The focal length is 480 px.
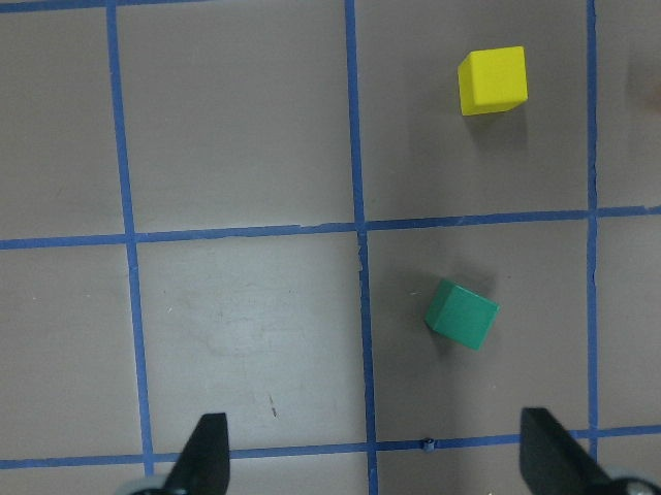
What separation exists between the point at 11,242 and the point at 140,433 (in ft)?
0.787

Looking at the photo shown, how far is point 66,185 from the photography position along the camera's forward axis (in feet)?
1.599

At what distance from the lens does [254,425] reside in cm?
51.1

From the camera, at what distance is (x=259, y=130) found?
1.592ft

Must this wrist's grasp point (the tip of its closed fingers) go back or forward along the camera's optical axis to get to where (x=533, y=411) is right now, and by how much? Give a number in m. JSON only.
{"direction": "back", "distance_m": 0.021}

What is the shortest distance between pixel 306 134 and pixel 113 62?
20.5cm

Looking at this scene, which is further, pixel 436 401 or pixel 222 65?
pixel 436 401

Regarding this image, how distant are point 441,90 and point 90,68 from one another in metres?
0.353

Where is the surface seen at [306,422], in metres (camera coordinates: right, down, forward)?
(-0.029, 0.185, 0.511)

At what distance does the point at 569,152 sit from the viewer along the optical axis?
0.491 m

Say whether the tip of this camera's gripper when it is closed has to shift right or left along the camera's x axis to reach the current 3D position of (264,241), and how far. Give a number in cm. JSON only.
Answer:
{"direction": "left", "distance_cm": 8.3}

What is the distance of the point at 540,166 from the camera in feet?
1.613

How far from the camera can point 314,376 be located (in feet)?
1.664

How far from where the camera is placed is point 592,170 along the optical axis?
493 millimetres

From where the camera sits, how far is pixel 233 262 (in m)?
0.496

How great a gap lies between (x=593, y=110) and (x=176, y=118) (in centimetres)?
42.4

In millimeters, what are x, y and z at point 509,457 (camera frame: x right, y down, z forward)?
(191, 225, 518)

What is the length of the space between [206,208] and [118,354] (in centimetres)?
18.0

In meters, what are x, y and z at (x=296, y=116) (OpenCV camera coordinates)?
(-0.037, -0.135, 0.484)

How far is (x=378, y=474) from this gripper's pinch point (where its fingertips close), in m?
0.404

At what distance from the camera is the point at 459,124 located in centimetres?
48.7

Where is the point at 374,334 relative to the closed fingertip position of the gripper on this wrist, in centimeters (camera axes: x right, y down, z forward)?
(3.1, 3.2, 34.4)

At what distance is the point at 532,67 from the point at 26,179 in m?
0.526
